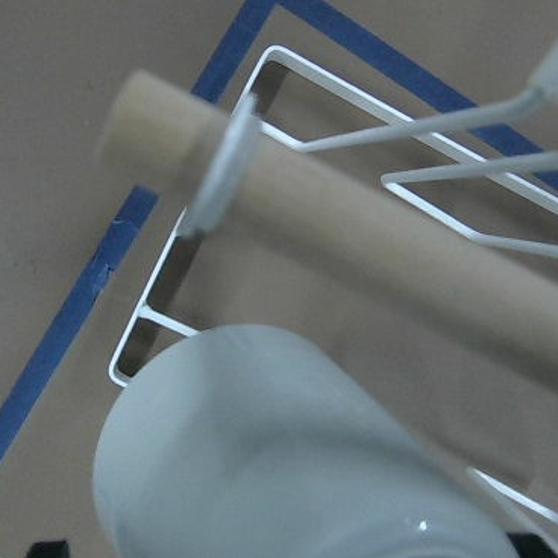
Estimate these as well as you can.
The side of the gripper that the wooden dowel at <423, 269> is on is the right.
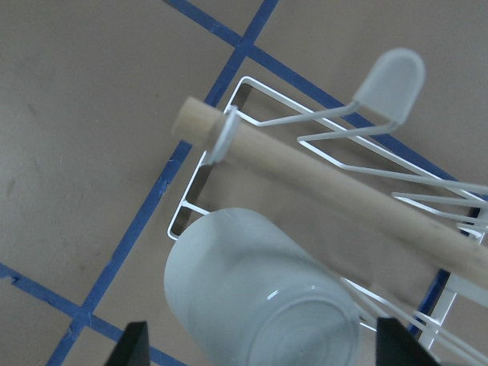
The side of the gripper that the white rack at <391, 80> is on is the right.
